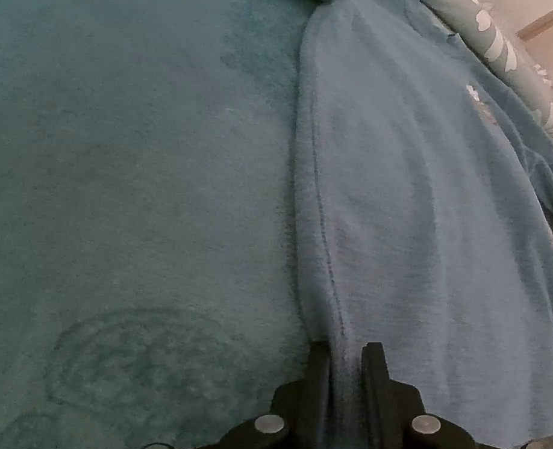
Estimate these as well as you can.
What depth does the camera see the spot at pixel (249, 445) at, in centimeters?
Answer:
6.8 cm
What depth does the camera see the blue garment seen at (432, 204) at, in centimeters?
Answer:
18.6 cm
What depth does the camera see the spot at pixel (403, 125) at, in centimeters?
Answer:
21.1 cm
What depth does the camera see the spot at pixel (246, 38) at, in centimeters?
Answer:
17.9 cm
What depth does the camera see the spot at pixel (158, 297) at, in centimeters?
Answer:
10.3 cm
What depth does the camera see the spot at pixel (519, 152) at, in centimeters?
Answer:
32.2 cm
